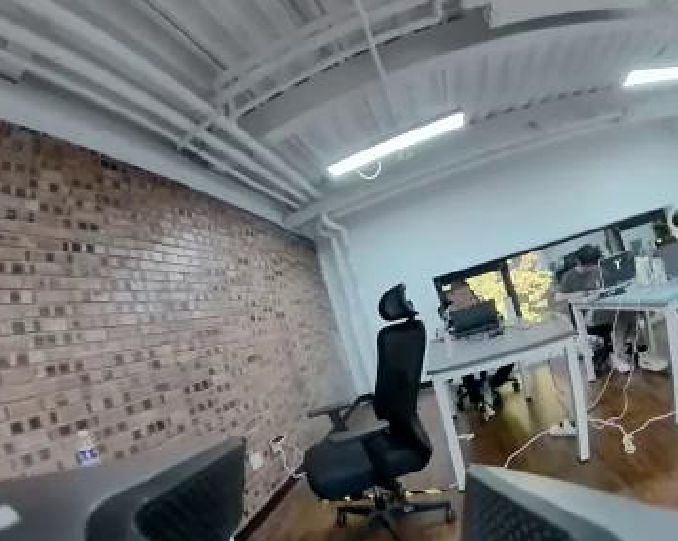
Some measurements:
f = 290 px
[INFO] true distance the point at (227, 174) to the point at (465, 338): 2.4 metres.
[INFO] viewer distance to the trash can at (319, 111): No trash can visible.
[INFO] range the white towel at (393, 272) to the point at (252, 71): Not visible.
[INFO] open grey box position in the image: No open grey box in view.
